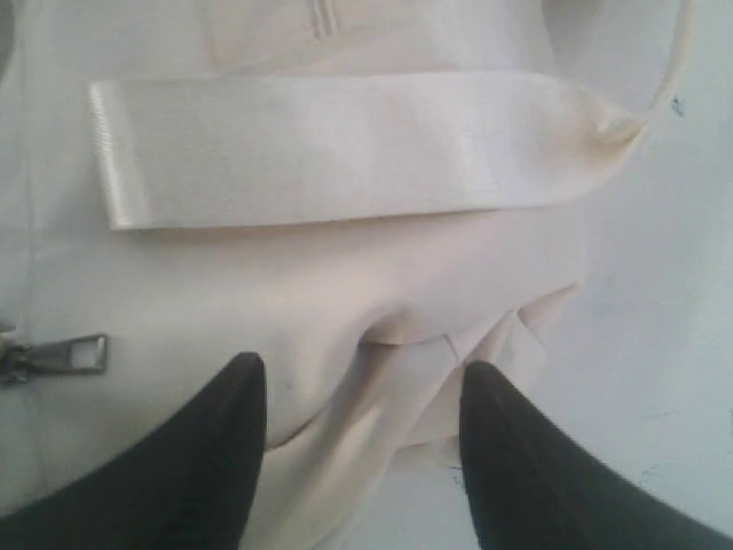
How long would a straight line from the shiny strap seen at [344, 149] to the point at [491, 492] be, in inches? 3.2 in
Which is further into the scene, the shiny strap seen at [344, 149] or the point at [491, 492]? the shiny strap seen at [344, 149]
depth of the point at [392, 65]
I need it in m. 0.141 m
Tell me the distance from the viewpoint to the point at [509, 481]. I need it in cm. 8.8 cm
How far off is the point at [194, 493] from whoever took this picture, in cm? 7.3 cm
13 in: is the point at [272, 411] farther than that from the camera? no
